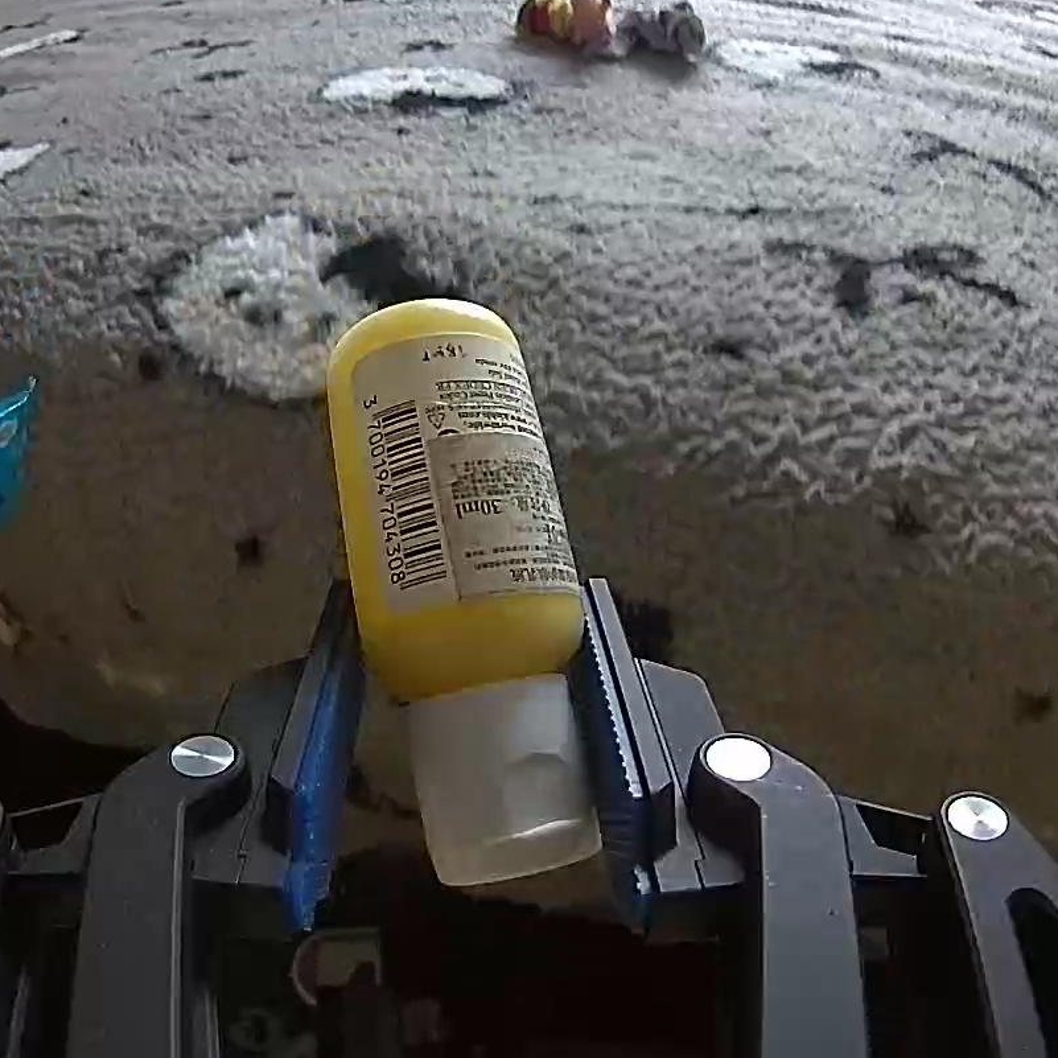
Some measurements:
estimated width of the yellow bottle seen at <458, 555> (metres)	0.029
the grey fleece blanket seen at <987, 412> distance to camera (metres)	0.178
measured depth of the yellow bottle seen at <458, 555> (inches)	3.9
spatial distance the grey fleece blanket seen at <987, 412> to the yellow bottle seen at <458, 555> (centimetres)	15.8
